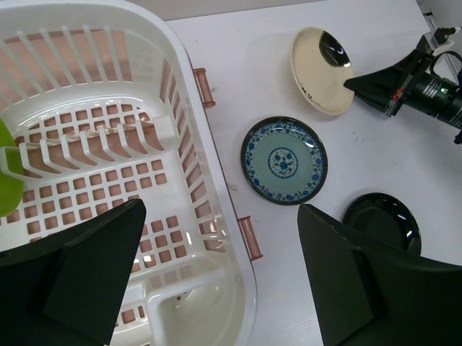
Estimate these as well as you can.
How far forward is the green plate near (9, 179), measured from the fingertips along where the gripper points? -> Roughly 5.3 inches.
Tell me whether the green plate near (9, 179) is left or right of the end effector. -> Easy: left.
